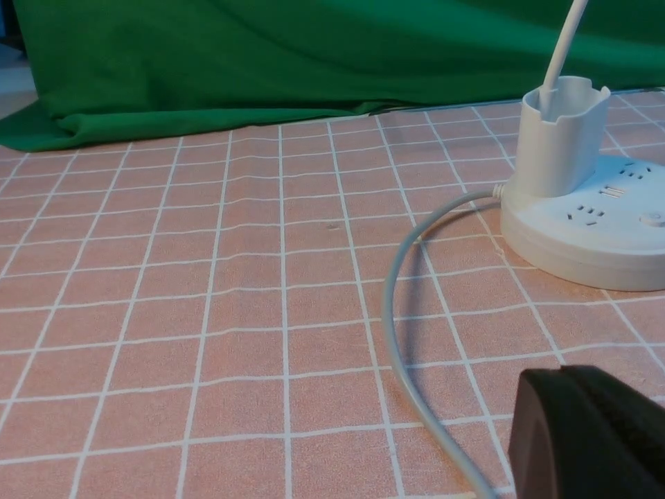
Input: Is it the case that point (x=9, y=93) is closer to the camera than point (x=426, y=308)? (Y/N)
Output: N
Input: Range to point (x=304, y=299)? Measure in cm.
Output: 38.3
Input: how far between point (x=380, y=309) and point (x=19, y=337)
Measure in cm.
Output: 21.5
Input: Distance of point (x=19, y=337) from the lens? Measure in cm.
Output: 37.0
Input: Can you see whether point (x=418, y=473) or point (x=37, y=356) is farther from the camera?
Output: point (x=37, y=356)
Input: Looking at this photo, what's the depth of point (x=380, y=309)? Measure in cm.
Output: 37.0
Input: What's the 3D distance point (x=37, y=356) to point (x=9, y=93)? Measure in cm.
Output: 49.4
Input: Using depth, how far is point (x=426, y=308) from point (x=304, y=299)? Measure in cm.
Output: 7.4
